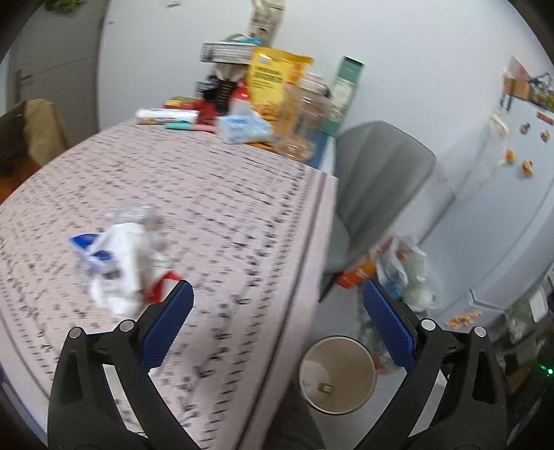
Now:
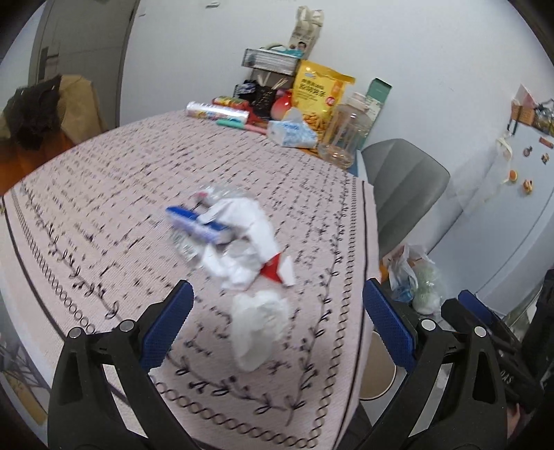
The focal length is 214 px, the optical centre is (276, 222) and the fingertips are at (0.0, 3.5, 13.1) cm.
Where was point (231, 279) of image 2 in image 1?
[111, 311]
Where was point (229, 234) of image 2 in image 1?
[111, 264]
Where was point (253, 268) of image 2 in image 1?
[131, 299]
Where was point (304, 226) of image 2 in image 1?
[220, 241]
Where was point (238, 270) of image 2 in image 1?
[116, 302]
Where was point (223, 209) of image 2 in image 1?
[106, 238]
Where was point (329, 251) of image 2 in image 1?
[243, 271]
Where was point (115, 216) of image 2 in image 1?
[49, 244]
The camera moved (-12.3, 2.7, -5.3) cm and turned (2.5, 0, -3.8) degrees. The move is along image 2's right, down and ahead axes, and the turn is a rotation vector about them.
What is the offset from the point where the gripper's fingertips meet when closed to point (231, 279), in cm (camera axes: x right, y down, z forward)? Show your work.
Match in image 1: (111, 311)
Lens distortion: too large to triangulate
Depth ≈ 20.0 cm
Right of the camera ≈ -4.4 cm
Down from the camera ≈ 5.6 cm
From the fingertips = (right, down, depth) − fingertips = (-4.4, 5.6, 20.0) − (0.0, 3.5, 13.1) = (-4.4, 2.1, 6.9) cm
If I closed now, would that point be between the fingertips? no
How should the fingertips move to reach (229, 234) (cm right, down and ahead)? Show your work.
Match in image 1: (111, 264)
Lens distortion: too large to triangulate
Depth ≈ 21.7 cm
Right of the camera ≈ -4.9 cm
Down from the camera ≈ 1.3 cm
From the fingertips = (right, down, depth) − fingertips = (-4.9, 1.3, 21.7) − (0.0, 3.5, 13.1) = (-4.9, -2.2, 8.6) cm
If I closed now, would that point be between the fingertips? no
